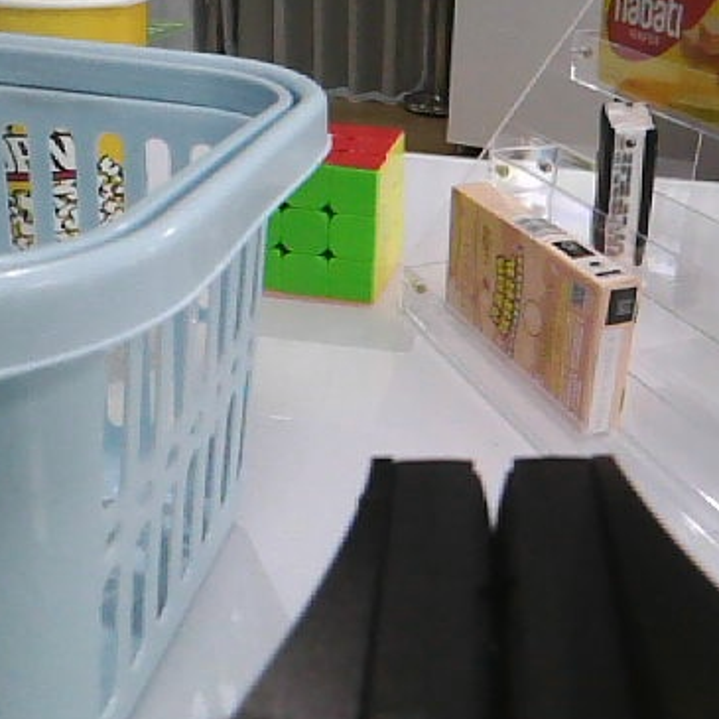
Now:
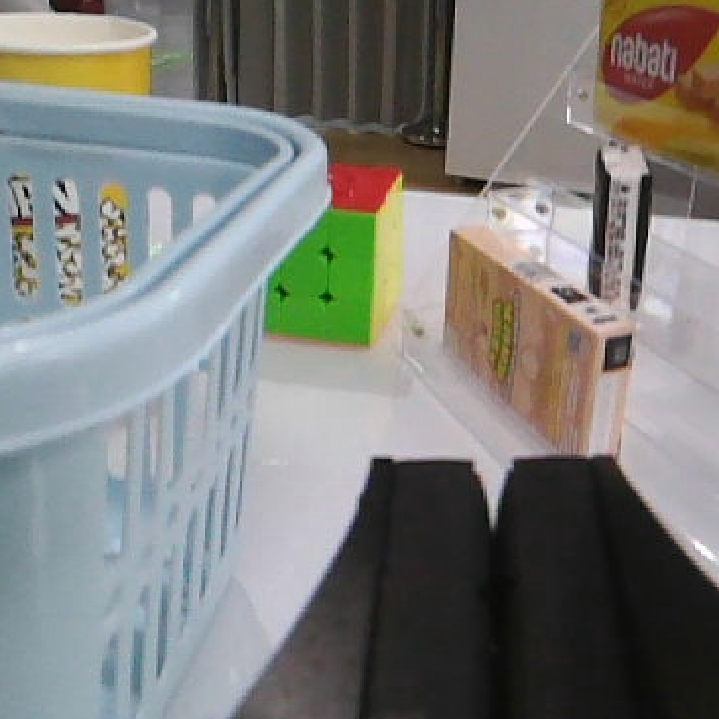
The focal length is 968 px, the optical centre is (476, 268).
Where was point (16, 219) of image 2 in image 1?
[13, 175]
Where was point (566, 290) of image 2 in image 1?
[569, 245]
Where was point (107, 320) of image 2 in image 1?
[103, 248]
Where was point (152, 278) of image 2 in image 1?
[148, 213]
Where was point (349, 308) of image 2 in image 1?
[351, 265]
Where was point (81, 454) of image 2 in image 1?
[78, 383]
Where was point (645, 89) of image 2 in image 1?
[650, 45]
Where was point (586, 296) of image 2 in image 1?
[589, 250]
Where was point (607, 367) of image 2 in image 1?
[611, 320]
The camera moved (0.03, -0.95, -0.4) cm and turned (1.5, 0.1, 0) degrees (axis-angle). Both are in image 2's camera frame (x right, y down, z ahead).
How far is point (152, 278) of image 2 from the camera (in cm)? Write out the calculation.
Match in image 1: (148, 213)
Lens distortion: small
Without the rotation = (148, 213) rotated by (-1.5, -0.1, 0) degrees = (146, 238)
Disparity in y = 238 - 278 = -40 px
Pixels from centre = 238 - 268 = -30 px
Depth = (focal length * move down - pixels from centre * move ahead) / disparity = (968 * (-0.95) - (-30) * (-0.4)) / (-40) = (-919.6 - 12) / (-40) = -931.6 / (-40) = 23.3 cm
